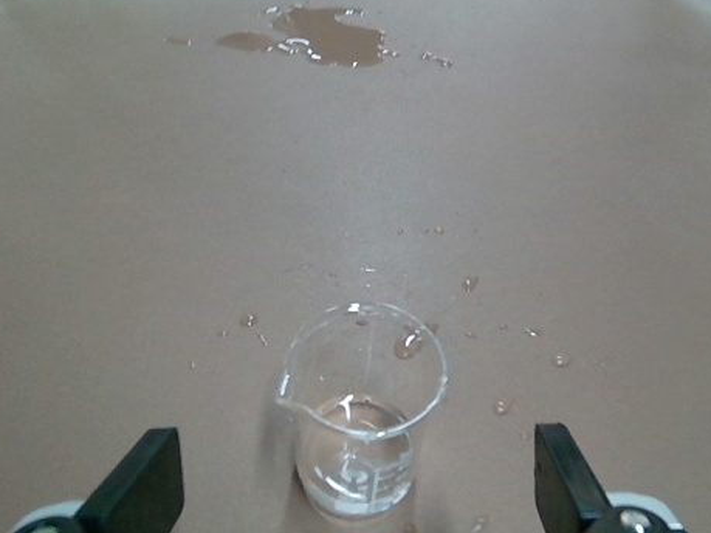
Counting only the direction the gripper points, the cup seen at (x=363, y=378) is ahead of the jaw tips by 86 millimetres.
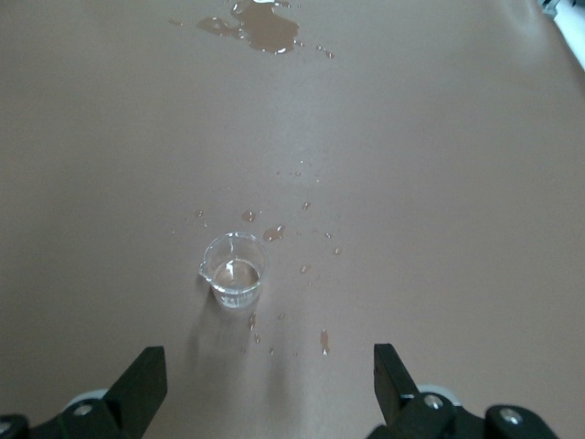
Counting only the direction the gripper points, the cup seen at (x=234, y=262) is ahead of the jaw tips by 169 millimetres.
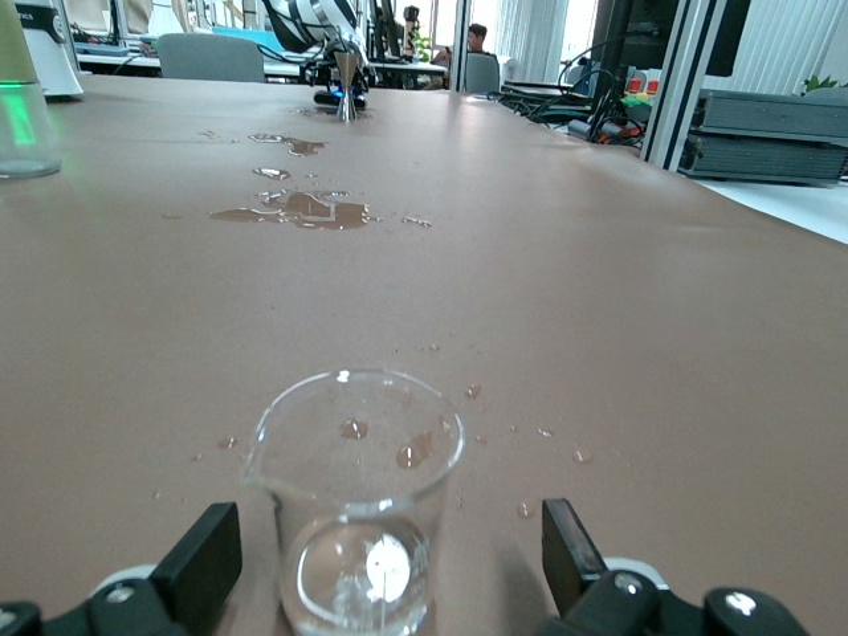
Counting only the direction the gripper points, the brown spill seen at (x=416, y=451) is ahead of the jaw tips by 42 millimetres.
